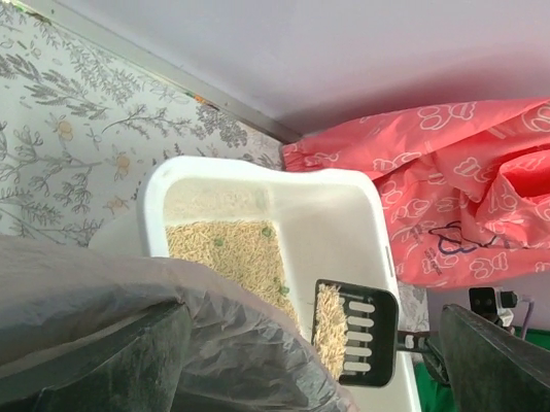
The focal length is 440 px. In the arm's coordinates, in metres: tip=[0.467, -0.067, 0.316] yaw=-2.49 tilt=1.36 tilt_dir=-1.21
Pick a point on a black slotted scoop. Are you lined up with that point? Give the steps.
Black slotted scoop: pixel (369, 303)
Where the gripper would land if lowered vertically: (246, 318)
Error right in the picture ~ 0.268 m
Error up in the picture ~ 0.069 m
Picture right, in the arm's axes = (cos(yaw), sin(yaw)) = (cos(-2.49), sin(-2.49)) = (-0.795, -0.606)
Picture up, in the arm's axes = (-sin(yaw), cos(yaw)) = (0.606, -0.795)
Move = error right * picture right + error up * picture up = 0.268 * (-0.795, -0.606) + 0.069 * (0.606, -0.795) = (-0.171, -0.217) m
Target = tip + move = (0.467, -0.067) + (-0.171, -0.217) = (0.296, -0.284) m
Length of the move = sqrt((-0.171)**2 + (-0.217)**2) = 0.276 m
Lined up (within 0.02 m)? 0.276 >= 0.02, so no
